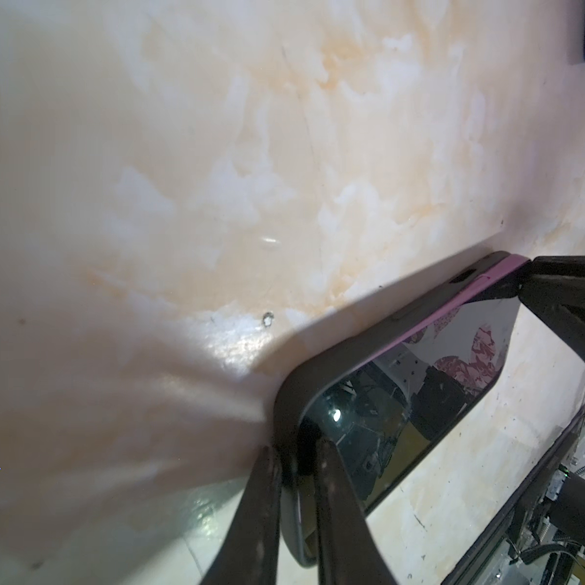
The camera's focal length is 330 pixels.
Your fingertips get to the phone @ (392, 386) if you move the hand 34 mm right, 8 mm up and 22 mm forward.
